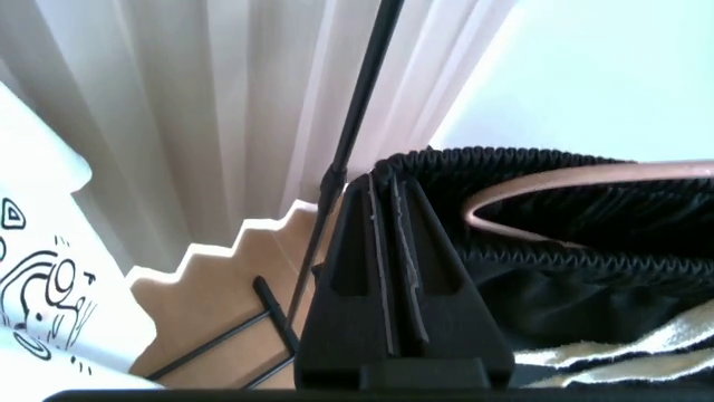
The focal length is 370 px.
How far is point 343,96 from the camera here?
0.959 m
